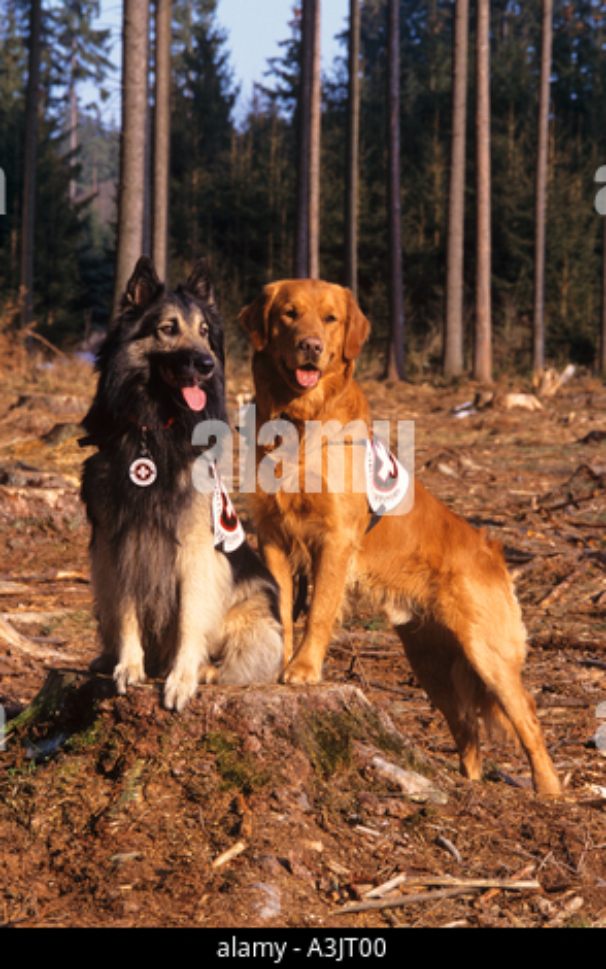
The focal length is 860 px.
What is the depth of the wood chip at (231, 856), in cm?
269.1
